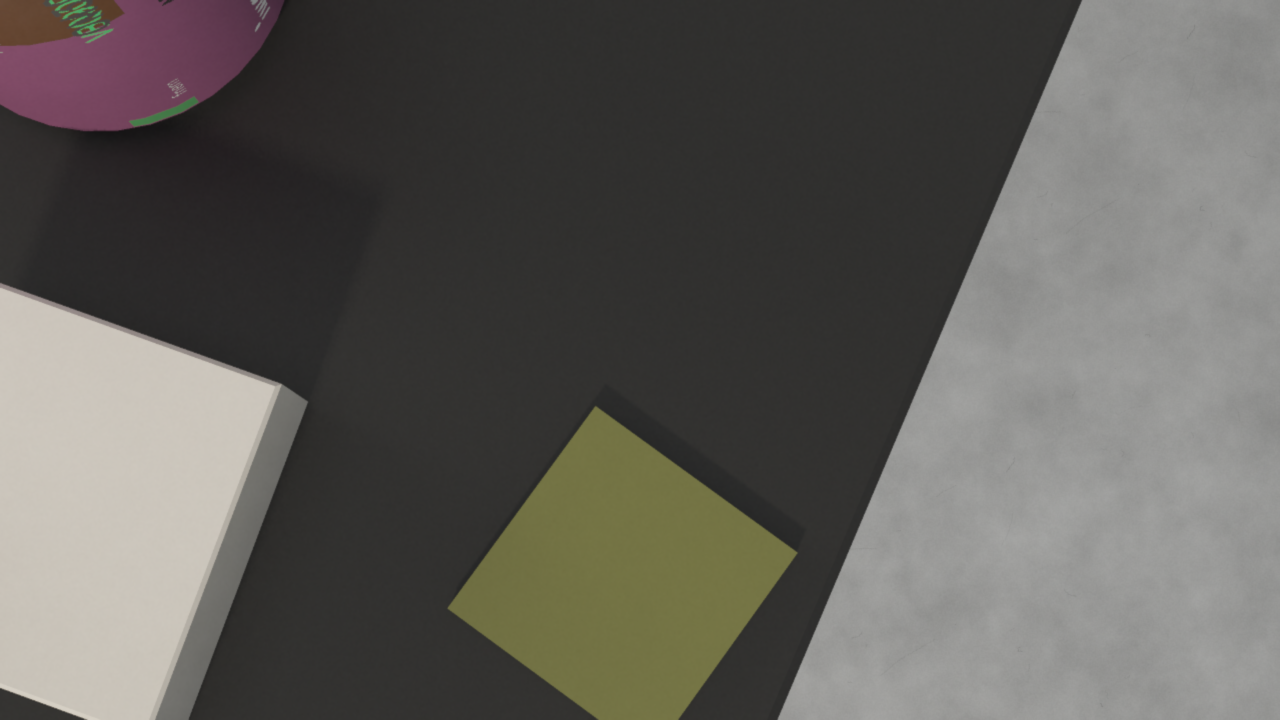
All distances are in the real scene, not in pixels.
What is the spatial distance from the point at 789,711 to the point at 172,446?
95.9 centimetres

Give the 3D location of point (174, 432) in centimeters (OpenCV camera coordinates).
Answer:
(-8.1, 1.3, 39.9)

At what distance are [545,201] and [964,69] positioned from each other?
0.085m

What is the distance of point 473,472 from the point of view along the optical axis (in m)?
0.433

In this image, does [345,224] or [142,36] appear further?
[345,224]

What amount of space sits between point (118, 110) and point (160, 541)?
0.267ft

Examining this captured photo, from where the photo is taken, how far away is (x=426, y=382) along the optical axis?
0.434m

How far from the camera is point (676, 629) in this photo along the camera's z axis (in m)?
0.425

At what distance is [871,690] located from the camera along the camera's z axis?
1325 millimetres

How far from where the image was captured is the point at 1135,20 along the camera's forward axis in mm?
1371

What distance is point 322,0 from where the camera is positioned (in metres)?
0.443

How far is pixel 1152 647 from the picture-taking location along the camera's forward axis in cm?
132.9

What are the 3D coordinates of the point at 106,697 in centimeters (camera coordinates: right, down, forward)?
(-9.2, 5.8, 39.3)

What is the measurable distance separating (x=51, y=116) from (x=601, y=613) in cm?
13.8

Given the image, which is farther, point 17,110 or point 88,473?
point 17,110

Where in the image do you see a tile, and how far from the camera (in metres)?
(622, 577), 0.427 metres

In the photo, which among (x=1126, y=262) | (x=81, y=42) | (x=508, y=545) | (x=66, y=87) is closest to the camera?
(x=81, y=42)

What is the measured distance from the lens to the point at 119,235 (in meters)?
0.437
